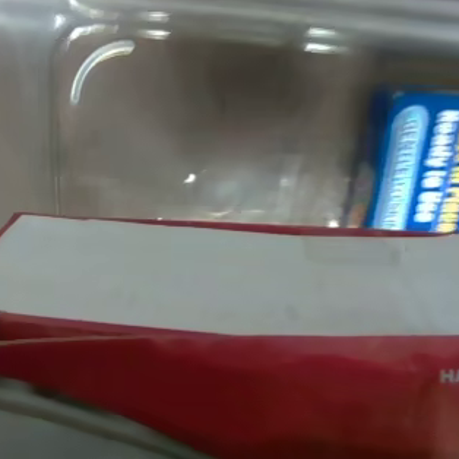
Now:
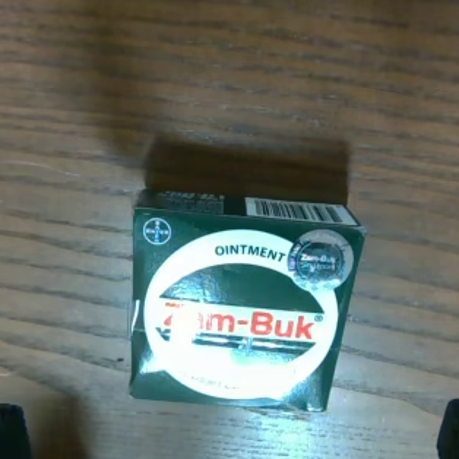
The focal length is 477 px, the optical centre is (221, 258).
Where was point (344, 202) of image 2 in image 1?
out of view
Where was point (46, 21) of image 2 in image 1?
out of view
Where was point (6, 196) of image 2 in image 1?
out of view
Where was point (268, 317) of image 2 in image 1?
out of view
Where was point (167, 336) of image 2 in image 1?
out of view
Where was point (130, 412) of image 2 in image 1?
out of view
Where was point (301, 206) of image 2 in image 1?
out of view
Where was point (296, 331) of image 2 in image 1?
out of view
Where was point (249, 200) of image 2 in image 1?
out of view
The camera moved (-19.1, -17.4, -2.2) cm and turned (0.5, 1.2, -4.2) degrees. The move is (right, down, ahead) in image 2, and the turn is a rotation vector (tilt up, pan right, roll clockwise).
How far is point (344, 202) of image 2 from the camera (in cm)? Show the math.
In image 1: out of view, so can't triangulate
Estimated depth ≈ 15.1 cm
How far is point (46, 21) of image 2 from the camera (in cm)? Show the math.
In image 1: out of view, so can't triangulate
Estimated depth ≈ 13.3 cm
